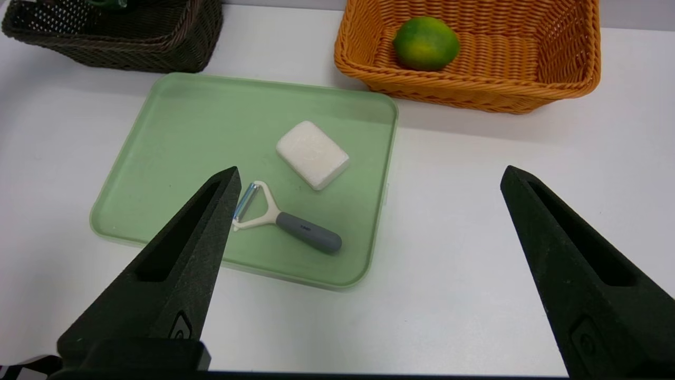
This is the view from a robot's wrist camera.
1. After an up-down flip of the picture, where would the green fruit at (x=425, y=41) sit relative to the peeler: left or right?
right
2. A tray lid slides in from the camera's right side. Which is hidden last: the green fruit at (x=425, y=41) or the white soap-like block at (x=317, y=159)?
the white soap-like block
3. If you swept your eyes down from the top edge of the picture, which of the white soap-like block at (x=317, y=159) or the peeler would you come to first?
the white soap-like block
